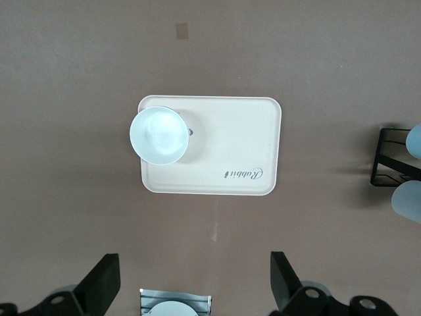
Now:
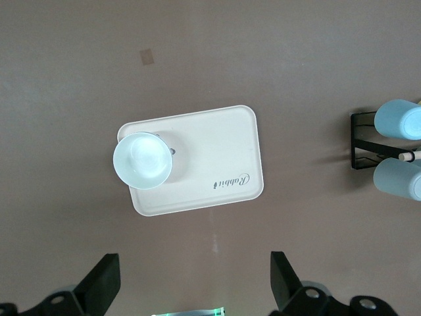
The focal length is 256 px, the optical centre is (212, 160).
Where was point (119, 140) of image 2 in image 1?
[139, 111]
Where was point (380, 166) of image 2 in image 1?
[402, 187]
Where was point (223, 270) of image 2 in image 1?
[218, 260]
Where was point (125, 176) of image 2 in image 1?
[139, 147]
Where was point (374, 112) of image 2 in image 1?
[408, 130]
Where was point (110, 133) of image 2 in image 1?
[131, 102]
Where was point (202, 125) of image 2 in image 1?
[225, 111]
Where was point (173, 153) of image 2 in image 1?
[190, 133]
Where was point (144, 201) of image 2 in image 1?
[153, 176]
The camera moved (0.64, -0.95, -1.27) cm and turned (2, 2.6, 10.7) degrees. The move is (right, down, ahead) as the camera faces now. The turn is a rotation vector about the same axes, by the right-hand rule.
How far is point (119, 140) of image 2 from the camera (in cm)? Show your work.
Same point in image 1: (139, 111)
Lens distortion: small
Corrected for the turn = (139, 111) rotated by (-2, -2.6, -10.7) degrees = (120, 135)
Parallax in y = 135 − 140 = -5 px, too small to triangulate
Depth ≈ 56.2 cm
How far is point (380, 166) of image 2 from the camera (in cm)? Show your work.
Same point in image 1: (402, 187)
Lens distortion: small
Corrected for the turn = (402, 187) rotated by (-2, -2.6, -10.7) degrees = (387, 161)
Parallax in x = 387 − 380 = 7 px, too small to triangulate
Depth ≈ 51.3 cm
